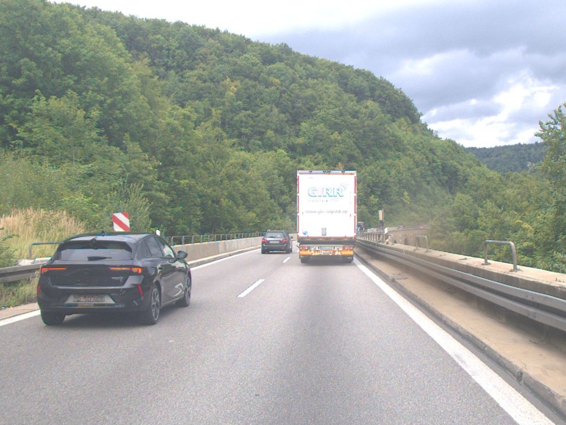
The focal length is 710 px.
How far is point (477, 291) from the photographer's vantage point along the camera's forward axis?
1138 cm

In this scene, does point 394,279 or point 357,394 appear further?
point 394,279

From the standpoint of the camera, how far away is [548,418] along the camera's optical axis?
5.76m

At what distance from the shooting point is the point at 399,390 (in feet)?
22.8

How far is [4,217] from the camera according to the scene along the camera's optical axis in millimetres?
28280

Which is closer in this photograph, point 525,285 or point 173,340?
point 525,285

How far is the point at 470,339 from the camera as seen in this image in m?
9.77

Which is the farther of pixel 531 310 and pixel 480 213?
pixel 480 213

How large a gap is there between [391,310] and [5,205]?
67.4 feet

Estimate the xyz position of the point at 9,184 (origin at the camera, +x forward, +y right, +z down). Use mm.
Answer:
(34297, -12741, -1217)

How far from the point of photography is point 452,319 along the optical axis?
11.2 metres

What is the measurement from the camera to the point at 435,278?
622 inches

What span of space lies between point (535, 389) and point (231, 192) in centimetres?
7138

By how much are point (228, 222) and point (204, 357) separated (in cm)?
6614

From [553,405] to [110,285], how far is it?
20.5ft

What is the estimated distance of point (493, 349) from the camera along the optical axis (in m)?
8.42

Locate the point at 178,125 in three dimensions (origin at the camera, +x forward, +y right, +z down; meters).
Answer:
(58.56, -8.44, -6.72)

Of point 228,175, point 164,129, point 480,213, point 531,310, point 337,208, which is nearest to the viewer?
point 531,310

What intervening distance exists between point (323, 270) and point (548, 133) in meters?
13.0

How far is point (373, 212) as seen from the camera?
29600mm

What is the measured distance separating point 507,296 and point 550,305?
2.05 meters

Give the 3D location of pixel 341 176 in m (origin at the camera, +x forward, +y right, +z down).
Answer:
(29.33, 2.44, -1.43)

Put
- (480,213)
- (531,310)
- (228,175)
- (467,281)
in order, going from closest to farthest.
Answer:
(531,310)
(467,281)
(480,213)
(228,175)
